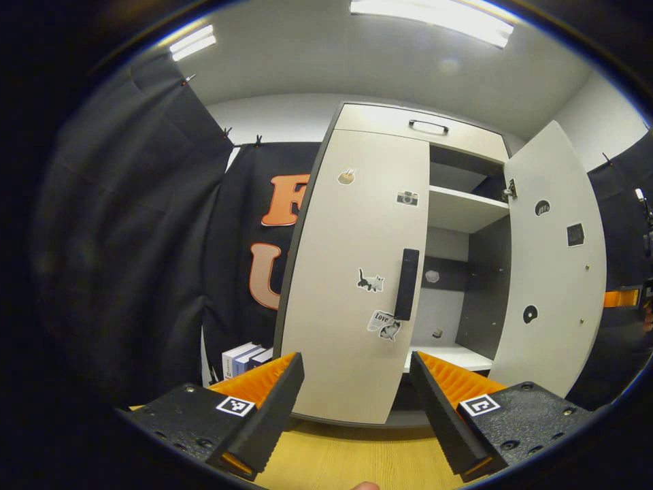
the spot at pixel x=213, y=129 range from camera: 0.842 m.
camera-nearest of the spot at pixel x=267, y=405 and the spot at pixel x=458, y=187: The spot at pixel x=267, y=405.
direct distance the spot at pixel x=505, y=145–the spot at pixel x=428, y=328: 0.759 m.
more distant: the spot at pixel x=428, y=328 or the spot at pixel x=291, y=108: The spot at pixel x=291, y=108.
depth order the spot at pixel x=259, y=317 vs the spot at pixel x=505, y=145 - farther: The spot at pixel x=259, y=317.
